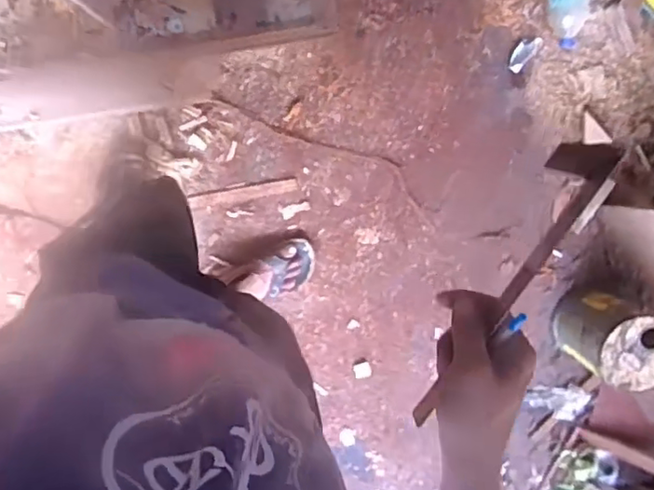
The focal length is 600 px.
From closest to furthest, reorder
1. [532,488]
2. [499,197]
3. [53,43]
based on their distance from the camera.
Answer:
[53,43] < [499,197] < [532,488]

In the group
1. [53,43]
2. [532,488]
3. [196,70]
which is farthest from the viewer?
[532,488]

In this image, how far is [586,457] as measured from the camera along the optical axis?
1489 millimetres

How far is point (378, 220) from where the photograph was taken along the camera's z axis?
4.433 feet

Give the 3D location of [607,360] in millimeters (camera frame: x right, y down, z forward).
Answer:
(563, 231, 1239)

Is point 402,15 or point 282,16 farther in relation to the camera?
point 402,15

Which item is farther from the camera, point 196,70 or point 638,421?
point 638,421

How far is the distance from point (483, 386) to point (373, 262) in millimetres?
946

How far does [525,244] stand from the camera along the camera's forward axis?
4.494ft

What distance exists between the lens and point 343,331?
1.39 metres

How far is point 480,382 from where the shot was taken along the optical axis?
16.91 inches

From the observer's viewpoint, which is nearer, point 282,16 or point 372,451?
point 282,16

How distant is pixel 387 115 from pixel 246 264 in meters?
0.45

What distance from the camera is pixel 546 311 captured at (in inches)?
56.13

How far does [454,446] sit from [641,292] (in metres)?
1.09

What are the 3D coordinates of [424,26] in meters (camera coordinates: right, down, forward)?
(0.208, -0.470, 1.287)

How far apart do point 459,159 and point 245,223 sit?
1.641ft

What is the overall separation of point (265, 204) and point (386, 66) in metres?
0.40

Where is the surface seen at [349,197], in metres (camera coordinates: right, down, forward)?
(0.050, -0.108, 1.336)

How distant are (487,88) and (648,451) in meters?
0.91

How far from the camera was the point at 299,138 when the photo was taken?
130.9 cm

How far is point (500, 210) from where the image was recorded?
4.513ft

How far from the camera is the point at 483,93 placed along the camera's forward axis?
4.333 ft
